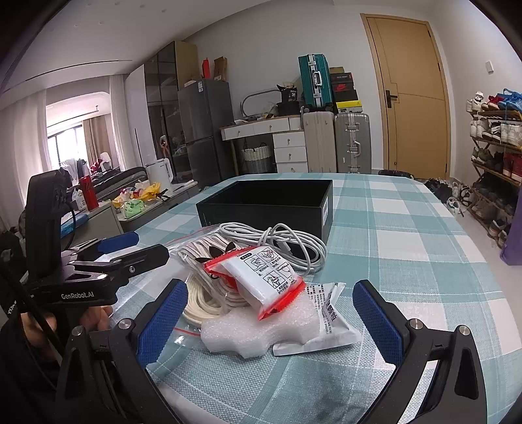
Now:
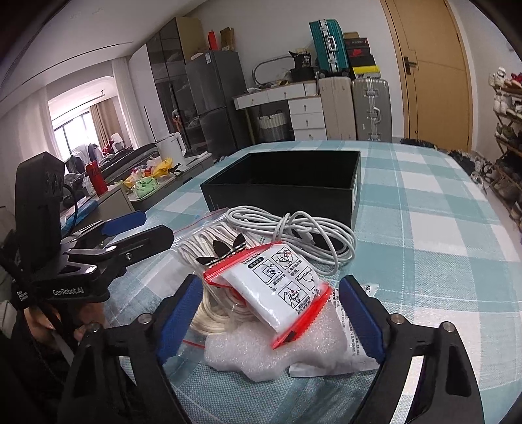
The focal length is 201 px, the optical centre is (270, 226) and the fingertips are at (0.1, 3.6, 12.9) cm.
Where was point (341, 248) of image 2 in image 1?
[314, 257]
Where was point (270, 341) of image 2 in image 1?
[257, 316]
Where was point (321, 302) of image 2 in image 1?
[297, 291]
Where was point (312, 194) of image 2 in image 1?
[291, 213]
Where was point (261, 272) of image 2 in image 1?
[249, 262]
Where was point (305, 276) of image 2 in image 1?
[284, 268]
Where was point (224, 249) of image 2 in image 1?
[218, 253]
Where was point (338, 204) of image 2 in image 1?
[310, 219]
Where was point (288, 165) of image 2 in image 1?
[270, 191]
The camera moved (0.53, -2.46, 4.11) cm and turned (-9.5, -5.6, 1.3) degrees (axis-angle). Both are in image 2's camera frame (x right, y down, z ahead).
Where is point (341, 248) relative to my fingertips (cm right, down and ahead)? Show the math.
In image 1: (314, 257)
Lens distortion: small
Without the rotation = (314, 257) rotated by (9.5, 5.6, -1.3) degrees = (335, 223)
Shift in y = 223 - 248 = -25 px
Pixels from centre = 223 - 226 = -3 px
Depth = (focal length × move down - pixels from centre × move ahead) / shift = (201 × (-2.46) - (-3) × 4.11) / (-25) = (-494.46 - (-12.33)) / (-25) = -482.13 / (-25) = 19.3 cm
Right of the camera ≈ 7.1 cm
Down from the camera ≈ 2.3 cm
From the fingertips = (right, down, depth) - fingertips = (7.1, 2.3, 19.3) - (0.1, 3.6, 12.9) = (7.0, -1.3, 6.4) cm
Between the fingers? no
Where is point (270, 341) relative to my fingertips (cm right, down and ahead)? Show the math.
In image 1: (257, 316)
Lens distortion: too large to triangulate
Depth ≈ 11.0 cm
Right of the camera ≈ 0.0 cm
Down from the camera ≈ 7.2 cm
From the fingertips = (right, down, depth) - fingertips = (0.0, 7.2, 11.0) - (0.1, 3.6, 12.9) = (-0.1, 3.6, -1.9) cm
Between the fingers? no
